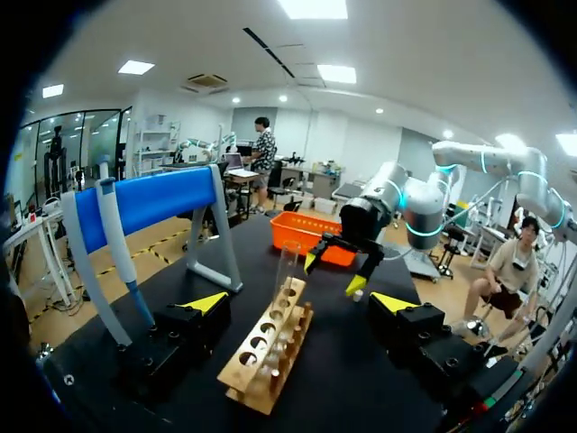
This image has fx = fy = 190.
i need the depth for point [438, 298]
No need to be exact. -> 161 cm
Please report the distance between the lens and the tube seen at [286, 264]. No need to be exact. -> 22 cm
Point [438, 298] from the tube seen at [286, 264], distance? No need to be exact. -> 224 cm
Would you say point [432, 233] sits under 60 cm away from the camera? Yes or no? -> Yes
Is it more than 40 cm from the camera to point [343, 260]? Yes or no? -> Yes
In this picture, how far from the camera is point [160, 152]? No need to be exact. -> 332 cm
